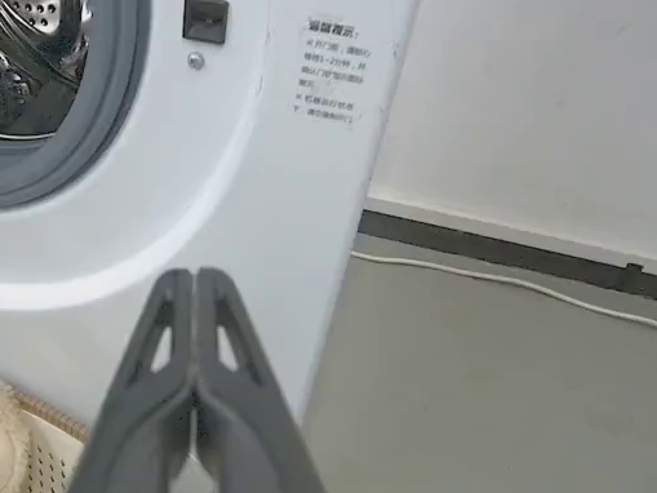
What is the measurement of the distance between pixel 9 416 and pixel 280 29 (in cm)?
38.0

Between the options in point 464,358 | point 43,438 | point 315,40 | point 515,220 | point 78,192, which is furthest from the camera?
point 515,220

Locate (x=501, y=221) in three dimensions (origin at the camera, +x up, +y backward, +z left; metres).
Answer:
(0.036, -0.970, -0.235)

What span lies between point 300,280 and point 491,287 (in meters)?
0.649

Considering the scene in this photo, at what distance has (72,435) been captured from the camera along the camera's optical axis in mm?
484

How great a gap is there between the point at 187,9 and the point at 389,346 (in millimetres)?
606

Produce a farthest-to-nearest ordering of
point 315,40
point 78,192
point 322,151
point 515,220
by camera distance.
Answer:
1. point 515,220
2. point 78,192
3. point 322,151
4. point 315,40

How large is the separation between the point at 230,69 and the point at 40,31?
213mm

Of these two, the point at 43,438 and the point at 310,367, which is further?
the point at 43,438

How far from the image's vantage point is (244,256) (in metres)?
0.374

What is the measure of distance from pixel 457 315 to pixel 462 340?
4.5cm

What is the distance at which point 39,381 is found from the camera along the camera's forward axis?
1.600 feet

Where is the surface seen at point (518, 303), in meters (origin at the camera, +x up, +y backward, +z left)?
(-0.080, -0.958, -0.254)

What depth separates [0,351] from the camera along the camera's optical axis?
474 millimetres

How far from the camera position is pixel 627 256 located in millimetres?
962

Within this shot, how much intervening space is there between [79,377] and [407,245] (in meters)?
0.631

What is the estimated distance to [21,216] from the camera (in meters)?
0.413

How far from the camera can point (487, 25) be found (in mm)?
814

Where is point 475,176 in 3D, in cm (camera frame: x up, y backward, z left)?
(9.7, -93.6, -19.4)

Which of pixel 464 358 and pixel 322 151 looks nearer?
pixel 322 151

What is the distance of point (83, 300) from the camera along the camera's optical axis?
1.387ft

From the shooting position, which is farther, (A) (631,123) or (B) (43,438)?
(A) (631,123)

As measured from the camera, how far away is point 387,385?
0.797 metres
